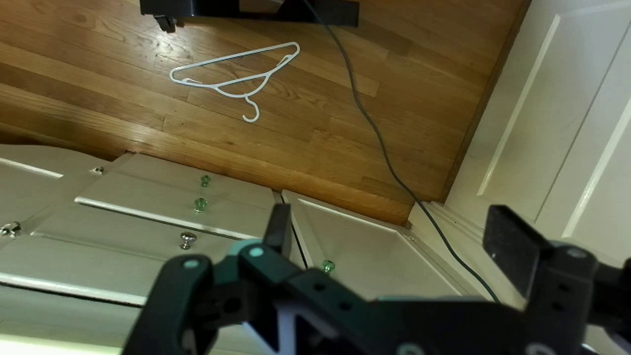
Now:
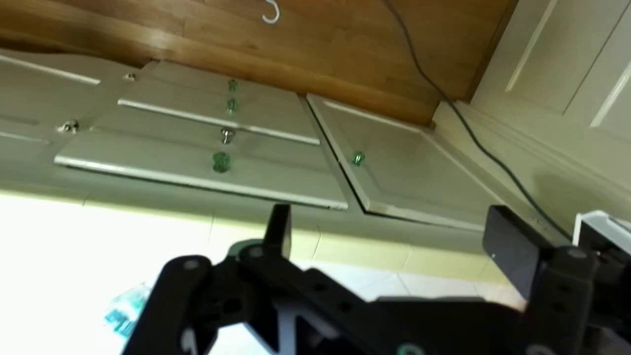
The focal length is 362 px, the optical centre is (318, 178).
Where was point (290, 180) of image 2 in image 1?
hidden
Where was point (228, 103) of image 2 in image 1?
[196, 202]
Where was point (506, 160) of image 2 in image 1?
[483, 267]
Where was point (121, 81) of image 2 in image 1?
[86, 175]
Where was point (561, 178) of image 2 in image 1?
hidden
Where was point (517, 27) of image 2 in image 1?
[483, 137]
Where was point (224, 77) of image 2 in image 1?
[198, 172]
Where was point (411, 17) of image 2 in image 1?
[384, 123]
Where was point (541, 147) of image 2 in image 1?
hidden
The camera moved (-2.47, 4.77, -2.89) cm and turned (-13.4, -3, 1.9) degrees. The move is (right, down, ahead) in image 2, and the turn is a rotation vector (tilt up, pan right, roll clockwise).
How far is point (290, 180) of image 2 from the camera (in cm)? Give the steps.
Same point in image 1: hidden, so can't triangulate
Depth by eye ≈ 66.1 cm
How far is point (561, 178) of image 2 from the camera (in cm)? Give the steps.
Same point in image 1: hidden, so can't triangulate
Depth by eye ≈ 93.6 cm
